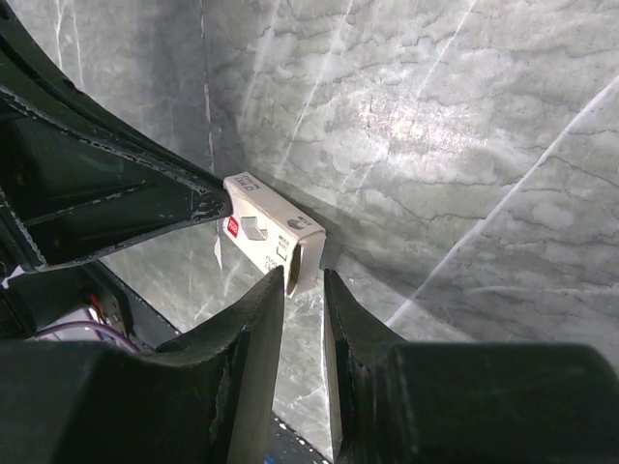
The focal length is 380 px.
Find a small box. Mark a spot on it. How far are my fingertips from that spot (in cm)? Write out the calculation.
Where the fingertips would meet: pixel (302, 277), depth ≈ 14.9 cm
Small box: pixel (272, 231), depth ≈ 15.7 cm
Forward = object depth - fingertip depth = 15.7 - 14.9 = 0.8 cm
Right of the fingertips ≈ -1.3 cm
Down from the fingertips ≈ -1.8 cm
Total distance = sqrt(forward^2 + right^2 + down^2) = sqrt(0.8^2 + (-1.3)^2 + (-1.8)^2) = 2.4 cm
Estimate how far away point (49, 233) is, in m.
0.154
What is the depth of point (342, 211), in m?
0.155
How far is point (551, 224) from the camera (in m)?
0.107
